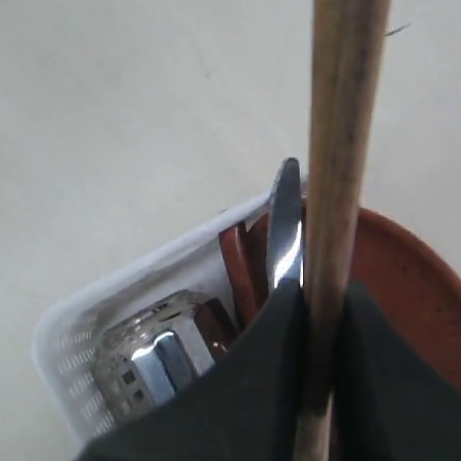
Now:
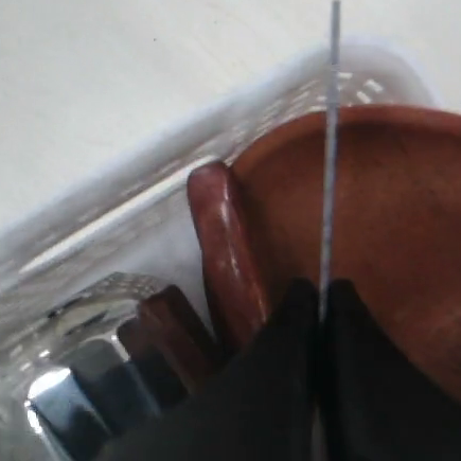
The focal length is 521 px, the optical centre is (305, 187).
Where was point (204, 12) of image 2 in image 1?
[244, 123]
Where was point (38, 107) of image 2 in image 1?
[139, 173]
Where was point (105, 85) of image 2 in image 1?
[180, 163]
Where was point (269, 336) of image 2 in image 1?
on the gripper
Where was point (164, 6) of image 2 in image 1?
[220, 118]
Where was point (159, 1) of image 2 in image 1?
[218, 115]
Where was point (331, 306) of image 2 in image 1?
on the gripper
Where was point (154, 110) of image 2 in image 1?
[207, 181]
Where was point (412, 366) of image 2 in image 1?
on the gripper
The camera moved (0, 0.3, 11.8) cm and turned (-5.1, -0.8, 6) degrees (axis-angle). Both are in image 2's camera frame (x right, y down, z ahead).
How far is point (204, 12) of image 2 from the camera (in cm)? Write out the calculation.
Same point in image 1: (244, 123)
Lens distortion: small
With the camera's turn undone = (244, 123) rotated by (5.1, 0.8, -6) degrees = (242, 82)
Shift in y = 82 − 12 = 70 px
Pixels from centre = 82 − 187 = -105 px
Depth = (focal length × move down − pixels from centre × move ahead) ÷ shift = (521 × 0.3 − (-105) × 11.8) ÷ 70 = (156.3 − (-1239)) ÷ 70 = 1395.3 ÷ 70 = 19.9 cm
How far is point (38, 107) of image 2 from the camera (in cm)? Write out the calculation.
Same point in image 1: (139, 173)
Lens distortion: small
With the camera's turn undone = (139, 173) rotated by (5.1, 0.8, -6) degrees = (143, 144)
Shift in x = 143 − 38 = 105 px
Pixels from centre = 143 − 305 = -162 px
Depth = (focal length × move right − pixels from centre × move ahead) ÷ shift = (521 × 0 − (-162) × 11.8) ÷ 105 = (0 − (-1911.6)) ÷ 105 = 1911.6 ÷ 105 = 18.2 cm
